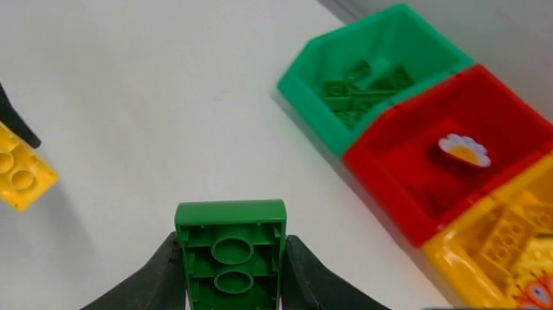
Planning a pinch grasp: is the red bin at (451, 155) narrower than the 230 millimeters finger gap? yep
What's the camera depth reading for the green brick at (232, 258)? 130 millimeters
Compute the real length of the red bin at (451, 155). 182 millimeters
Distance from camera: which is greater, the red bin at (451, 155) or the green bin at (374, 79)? the green bin
